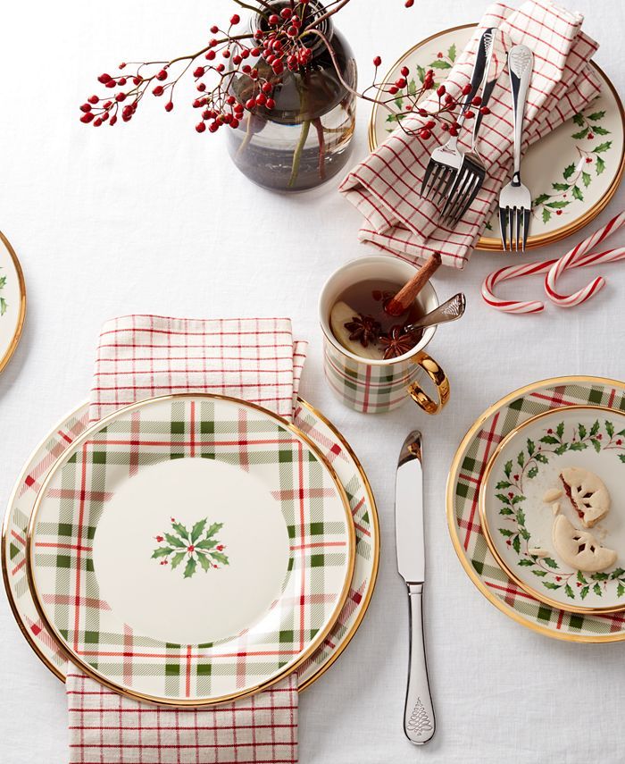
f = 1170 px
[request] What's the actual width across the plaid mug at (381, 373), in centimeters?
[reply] 8.7 centimeters
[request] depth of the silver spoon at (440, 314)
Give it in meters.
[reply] 0.833 meters
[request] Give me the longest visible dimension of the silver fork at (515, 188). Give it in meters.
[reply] 0.167 meters
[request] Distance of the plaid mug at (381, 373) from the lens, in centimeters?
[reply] 86.7 centimeters
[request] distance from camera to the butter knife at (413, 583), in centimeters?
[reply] 89.6 centimeters
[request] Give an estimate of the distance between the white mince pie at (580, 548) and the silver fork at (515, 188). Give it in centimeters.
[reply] 29.3 centimeters
